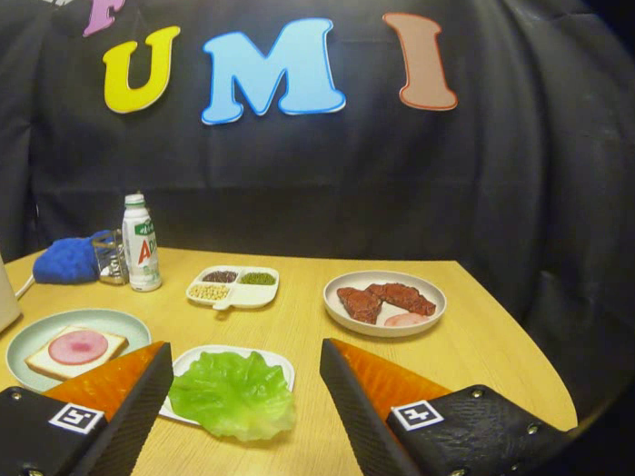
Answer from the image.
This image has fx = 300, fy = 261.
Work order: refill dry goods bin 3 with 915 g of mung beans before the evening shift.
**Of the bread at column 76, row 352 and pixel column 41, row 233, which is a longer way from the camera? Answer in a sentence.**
Pixel column 41, row 233 is further.

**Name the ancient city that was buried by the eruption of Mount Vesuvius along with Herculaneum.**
Pompeii

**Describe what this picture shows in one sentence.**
A gripper reaches over a wooden table set with bread, lettuce, meat and a divided dish of beans or grains, in front of a black cloth with colorful letters.

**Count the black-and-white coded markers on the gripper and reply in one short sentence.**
There are two coded markers on the gripper.

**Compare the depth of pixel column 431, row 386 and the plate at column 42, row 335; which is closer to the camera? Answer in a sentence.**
Pixel column 431, row 386 is nearer the lens.

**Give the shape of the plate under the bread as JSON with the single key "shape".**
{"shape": "round"}

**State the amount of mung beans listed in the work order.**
915 g

